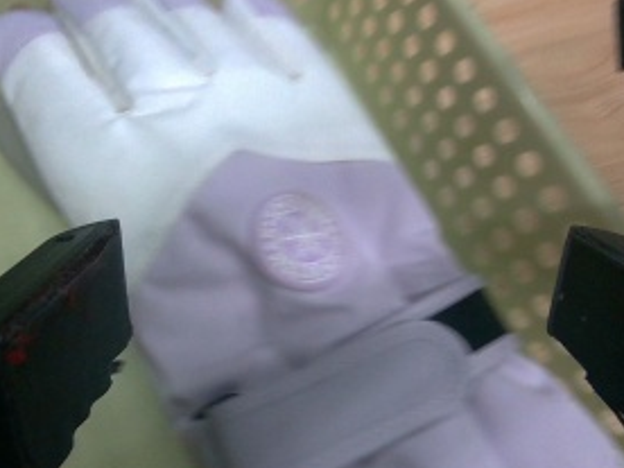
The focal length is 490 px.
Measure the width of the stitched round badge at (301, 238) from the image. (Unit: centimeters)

2.8cm

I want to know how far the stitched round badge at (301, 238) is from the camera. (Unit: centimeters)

13.8cm

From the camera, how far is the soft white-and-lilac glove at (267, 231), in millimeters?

135mm

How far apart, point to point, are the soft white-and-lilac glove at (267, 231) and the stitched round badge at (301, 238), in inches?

0.4in

